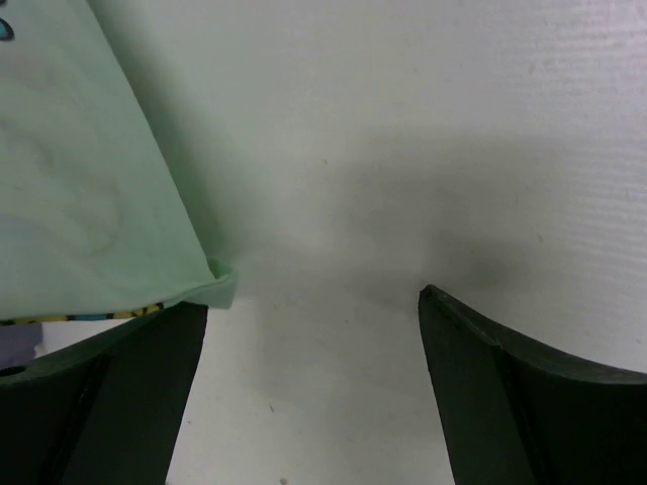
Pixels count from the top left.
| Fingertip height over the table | 2 cm. |
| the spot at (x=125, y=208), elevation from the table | 4 cm. |
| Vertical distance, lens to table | 14 cm. |
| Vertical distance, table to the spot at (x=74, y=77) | 3 cm. |
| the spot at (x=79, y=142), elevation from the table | 4 cm. |
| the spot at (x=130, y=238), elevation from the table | 4 cm. |
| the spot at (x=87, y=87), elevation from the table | 3 cm. |
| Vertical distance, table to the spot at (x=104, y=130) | 3 cm. |
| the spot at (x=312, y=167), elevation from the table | 0 cm. |
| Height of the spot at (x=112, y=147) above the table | 3 cm. |
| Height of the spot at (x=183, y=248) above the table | 3 cm. |
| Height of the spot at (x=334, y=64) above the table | 0 cm. |
